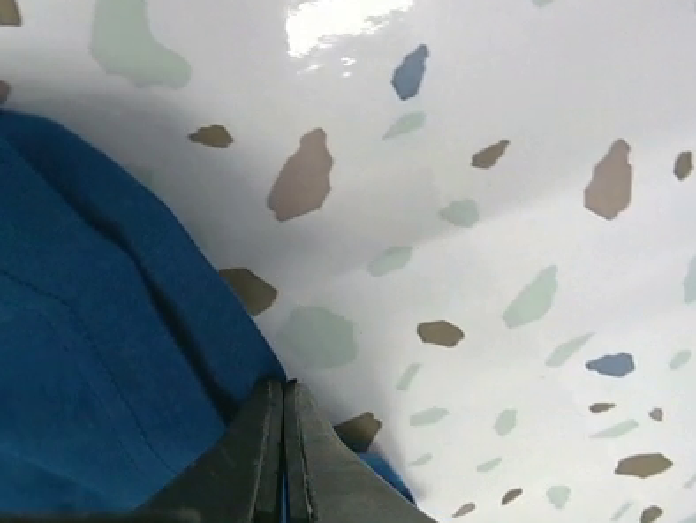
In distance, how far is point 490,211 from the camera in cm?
17.0

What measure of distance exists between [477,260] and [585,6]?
0.061m

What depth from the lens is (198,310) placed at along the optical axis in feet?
0.517

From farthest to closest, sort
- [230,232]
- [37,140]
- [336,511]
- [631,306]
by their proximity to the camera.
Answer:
[631,306]
[230,232]
[37,140]
[336,511]

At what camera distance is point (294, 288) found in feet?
0.562

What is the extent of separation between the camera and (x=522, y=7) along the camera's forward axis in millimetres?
145

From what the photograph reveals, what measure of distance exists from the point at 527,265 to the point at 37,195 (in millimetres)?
118

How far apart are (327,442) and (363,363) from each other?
8.5cm

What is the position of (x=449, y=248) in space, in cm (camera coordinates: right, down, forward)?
(2.5, -0.3, 17.4)

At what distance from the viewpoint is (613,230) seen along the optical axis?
0.181 m

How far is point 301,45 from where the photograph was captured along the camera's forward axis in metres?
0.139

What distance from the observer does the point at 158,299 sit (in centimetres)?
15.5

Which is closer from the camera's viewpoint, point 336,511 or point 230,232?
point 336,511

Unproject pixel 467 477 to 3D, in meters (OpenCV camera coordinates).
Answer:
(0.039, 0.071, 0.227)

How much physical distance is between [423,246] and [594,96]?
50mm

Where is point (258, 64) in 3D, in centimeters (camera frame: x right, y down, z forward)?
(-1.8, -3.9, 14.0)

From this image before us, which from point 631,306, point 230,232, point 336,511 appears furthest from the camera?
point 631,306

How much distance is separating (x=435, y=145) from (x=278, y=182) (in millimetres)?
36

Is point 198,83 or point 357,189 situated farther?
point 357,189

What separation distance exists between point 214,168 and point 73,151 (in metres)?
0.029

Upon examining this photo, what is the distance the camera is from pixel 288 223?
0.528ft

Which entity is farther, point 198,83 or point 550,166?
point 550,166

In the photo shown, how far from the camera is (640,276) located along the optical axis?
191 mm
